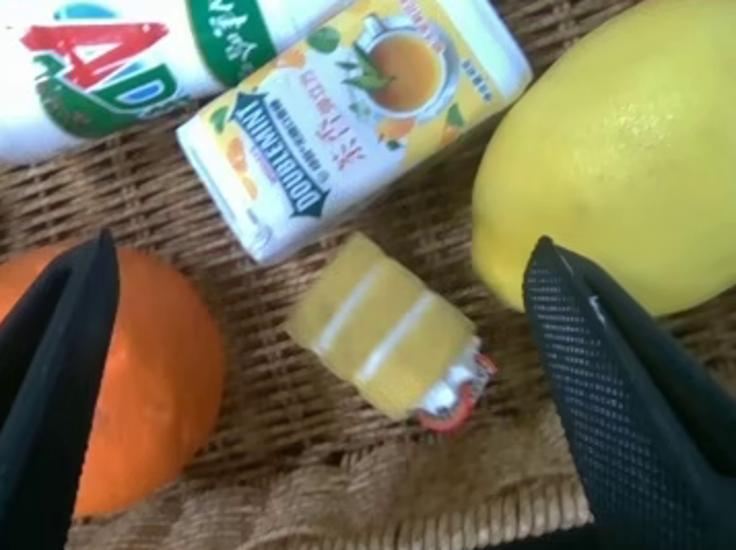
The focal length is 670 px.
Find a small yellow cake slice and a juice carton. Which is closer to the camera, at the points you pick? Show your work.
Small yellow cake slice: at (388, 330), depth ≈ 13.7 cm
Juice carton: at (359, 112), depth ≈ 16.1 cm
Compare the depths: 13.7 < 16.1
Answer: small yellow cake slice
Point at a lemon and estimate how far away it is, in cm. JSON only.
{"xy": [666, 134], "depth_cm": 12.9}
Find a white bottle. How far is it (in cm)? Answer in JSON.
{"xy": [151, 31], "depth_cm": 16.7}
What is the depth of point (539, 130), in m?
0.144
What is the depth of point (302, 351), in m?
0.212
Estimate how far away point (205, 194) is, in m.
0.216
